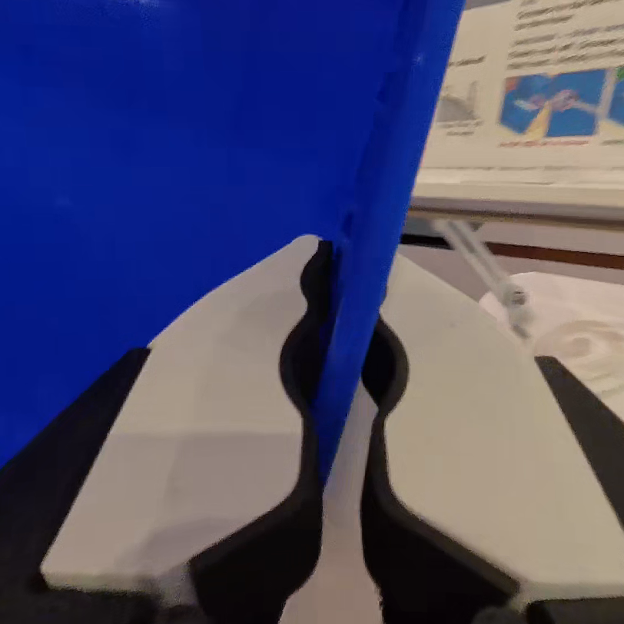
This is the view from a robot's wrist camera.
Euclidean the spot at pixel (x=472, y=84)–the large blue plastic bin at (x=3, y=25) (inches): 10.6
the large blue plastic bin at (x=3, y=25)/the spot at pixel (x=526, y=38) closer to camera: large blue plastic bin at (x=3, y=25)
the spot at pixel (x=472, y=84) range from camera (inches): 14.5
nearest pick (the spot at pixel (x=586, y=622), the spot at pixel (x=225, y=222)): spot at pixel (x=586, y=622)
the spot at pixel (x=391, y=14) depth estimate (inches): 6.2
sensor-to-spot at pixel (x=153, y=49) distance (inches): 6.9
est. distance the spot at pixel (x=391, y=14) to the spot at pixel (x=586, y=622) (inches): 5.8
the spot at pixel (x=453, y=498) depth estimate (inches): 2.9
